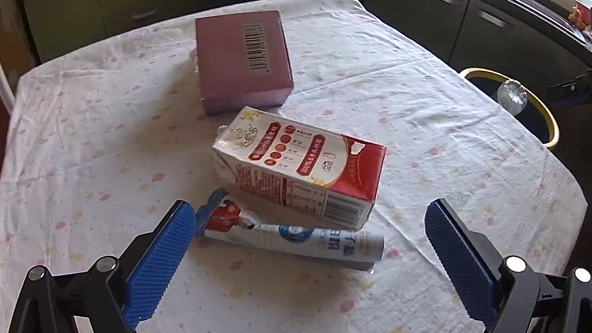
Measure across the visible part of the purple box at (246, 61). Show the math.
True size ~ 7.6 cm
Edges: (199, 67), (288, 56)
Apparent size = sqrt((288 - 199)**2 + (67 - 56)**2) = 90 px
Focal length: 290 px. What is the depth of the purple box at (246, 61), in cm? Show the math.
Distance = focal length * true size / apparent size = 290 * 7.6 / 90 = 24.5 cm
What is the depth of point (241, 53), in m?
0.226
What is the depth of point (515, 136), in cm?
28.1
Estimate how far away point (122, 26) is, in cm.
117.5
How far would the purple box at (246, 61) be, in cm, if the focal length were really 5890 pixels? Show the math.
Distance = focal length * true size / apparent size = 5890 * 7.6 / 90 = 497.4 cm
